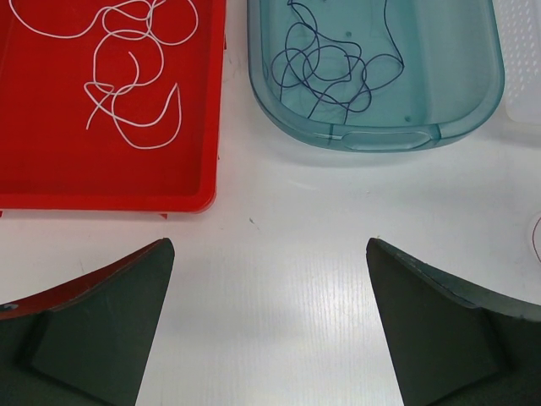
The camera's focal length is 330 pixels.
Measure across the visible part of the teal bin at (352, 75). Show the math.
Real span: about 24.8 cm
Opposite edges: (250, 76), (504, 76)
Span in pixels = 504 - 250 = 254 px
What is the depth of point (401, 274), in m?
0.110
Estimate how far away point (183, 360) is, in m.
0.327
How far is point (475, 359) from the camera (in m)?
0.071
